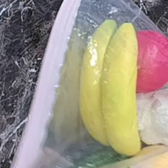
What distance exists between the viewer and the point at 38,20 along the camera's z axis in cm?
59.5

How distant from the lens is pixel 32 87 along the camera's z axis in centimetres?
48.6

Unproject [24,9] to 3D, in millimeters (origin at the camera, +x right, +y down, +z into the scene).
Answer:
(-159, -191, 626)

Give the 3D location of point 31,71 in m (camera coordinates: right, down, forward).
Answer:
(-0.107, -0.026, 0.509)

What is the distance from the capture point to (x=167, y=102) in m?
0.26

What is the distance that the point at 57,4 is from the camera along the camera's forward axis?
24.57 inches

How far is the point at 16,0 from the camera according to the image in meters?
0.65

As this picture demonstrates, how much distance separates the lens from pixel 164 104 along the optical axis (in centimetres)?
26.1

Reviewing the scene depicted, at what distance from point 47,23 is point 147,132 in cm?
40.9

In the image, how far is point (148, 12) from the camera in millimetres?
588

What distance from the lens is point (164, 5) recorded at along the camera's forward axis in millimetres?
600

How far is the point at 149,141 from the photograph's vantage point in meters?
0.26

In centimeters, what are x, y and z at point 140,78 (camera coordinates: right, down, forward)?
(6.2, -0.6, 27.3)
